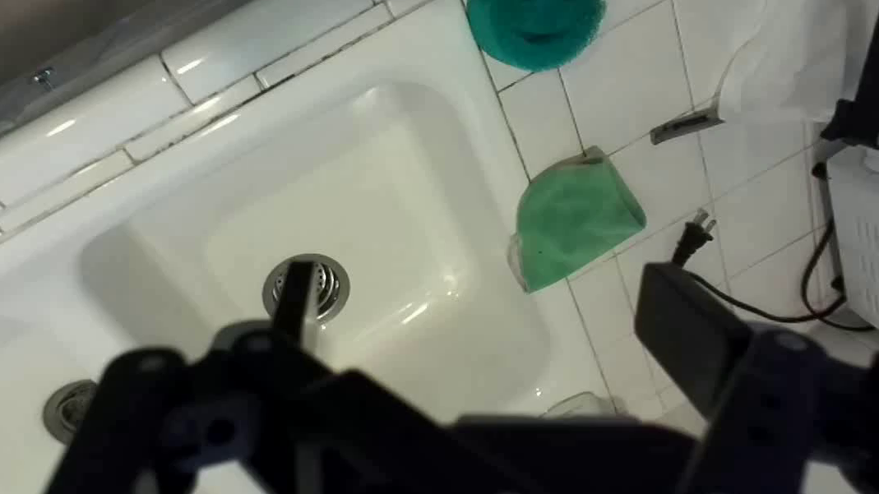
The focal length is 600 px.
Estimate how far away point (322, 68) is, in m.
0.45
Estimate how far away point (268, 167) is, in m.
0.70
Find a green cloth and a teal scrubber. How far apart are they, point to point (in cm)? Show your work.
Green cloth: pixel (580, 217), depth: about 55.8 cm
Teal scrubber: pixel (535, 3), depth: about 43.7 cm
Offset across the image: about 17.2 cm
Depth offset = 55.8 - 43.7 = 12.1 cm
Distance = sqrt(offset across the image^2 + depth offset^2) = sqrt(17.2^2 + 12.1^2) = 21.0 cm
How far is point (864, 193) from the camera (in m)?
0.62
